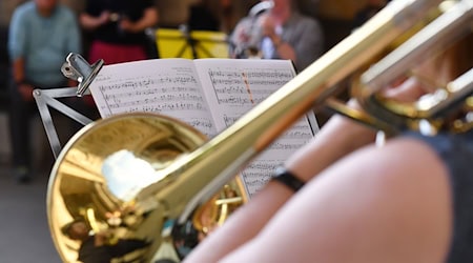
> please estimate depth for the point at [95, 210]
1.80 meters
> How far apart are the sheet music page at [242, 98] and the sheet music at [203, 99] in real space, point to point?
0.07 meters
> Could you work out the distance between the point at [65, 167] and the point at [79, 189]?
0.04 meters
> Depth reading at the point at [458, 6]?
1.53 meters
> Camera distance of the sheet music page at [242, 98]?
2.18 meters
